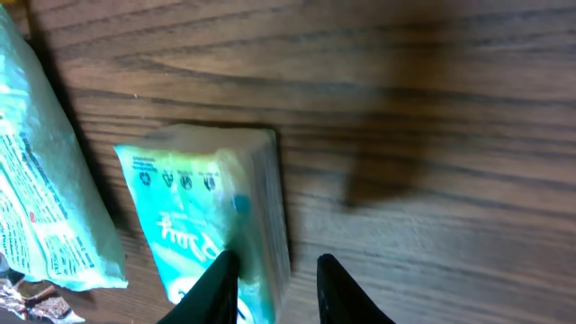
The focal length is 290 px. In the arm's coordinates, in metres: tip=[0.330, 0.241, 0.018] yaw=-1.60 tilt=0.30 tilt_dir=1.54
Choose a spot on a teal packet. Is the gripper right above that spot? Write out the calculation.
Teal packet: pixel (201, 170)
Spot straight below the gripper: (303, 223)
Error right in the image ≈ -0.021 m
Error up in the image ≈ 0.035 m
Image right, in the arm's axes = (cos(yaw), sin(yaw)) = (cos(-1.60), sin(-1.60)) = (-0.029, -1.000)
Image up, in the arm's axes = (-sin(yaw), cos(yaw)) = (1.000, -0.029)
Move = error right · image right + error up · image up = -0.021 · (-0.029, -1.000) + 0.035 · (1.000, -0.029) = (0.036, 0.020) m
Goal = tip + move = (0.330, 0.241) + (0.036, 0.020) = (0.366, 0.261) m
Length of the move = √(0.036² + 0.020²) = 0.041 m
Lined up (within 0.02 m)? 0.041 ≥ 0.02, so no
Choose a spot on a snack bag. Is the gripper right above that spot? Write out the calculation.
Snack bag: pixel (60, 247)
Spot straight below the gripper: (303, 223)
Error right in the image ≈ -0.108 m
Error up in the image ≈ -0.021 m
Image right, in the arm's axes = (cos(yaw), sin(yaw)) = (cos(-1.60), sin(-1.60)) = (-0.029, -1.000)
Image up, in the arm's axes = (-sin(yaw), cos(yaw)) = (1.000, -0.029)
Move = error right · image right + error up · image up = -0.108 · (-0.029, -1.000) + (-0.021) · (1.000, -0.029) = (-0.018, 0.109) m
Goal = tip + move = (0.330, 0.241) + (-0.018, 0.109) = (0.312, 0.350) m
Length of the move = √((-0.018)² + 0.109²) = 0.110 m
Lined up (within 0.02 m)? 0.110 ≥ 0.02, so no
